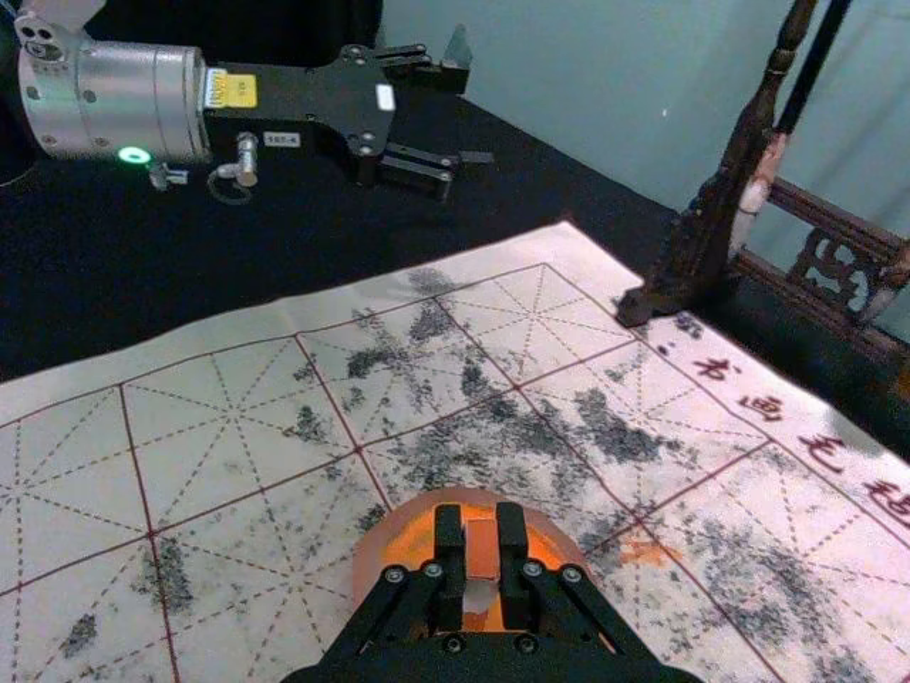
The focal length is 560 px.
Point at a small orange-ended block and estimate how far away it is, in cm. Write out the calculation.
Location: (481, 532)
Edges: (481, 518), (483, 578)
Apparent span = √((483 − 481)² + (578 − 518)²) = 60 px
Physical span ≈ 1.5 cm
Distance = focal length × physical span / apparent span = 560 × 1.5 / 60 = 14.0 cm
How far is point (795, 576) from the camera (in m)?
0.24
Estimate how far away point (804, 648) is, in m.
0.22
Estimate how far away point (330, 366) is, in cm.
33.0
